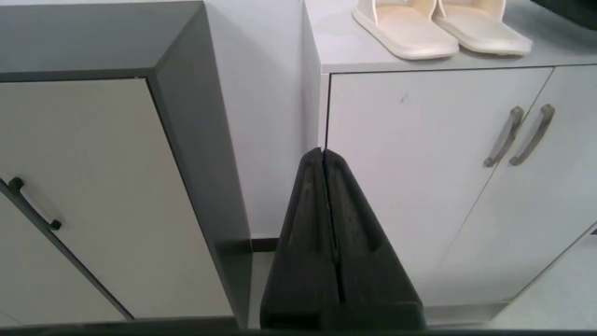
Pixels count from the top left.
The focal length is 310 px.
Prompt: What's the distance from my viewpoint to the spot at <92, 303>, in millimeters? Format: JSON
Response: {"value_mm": 620}

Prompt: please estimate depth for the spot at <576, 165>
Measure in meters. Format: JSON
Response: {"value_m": 0.411}

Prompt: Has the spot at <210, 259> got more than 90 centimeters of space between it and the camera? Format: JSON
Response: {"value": false}

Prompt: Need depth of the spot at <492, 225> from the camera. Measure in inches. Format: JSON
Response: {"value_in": 19.5}

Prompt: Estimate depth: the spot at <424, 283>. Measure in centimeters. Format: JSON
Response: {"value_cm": 62.5}

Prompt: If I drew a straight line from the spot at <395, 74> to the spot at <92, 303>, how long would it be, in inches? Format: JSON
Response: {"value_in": 27.9}

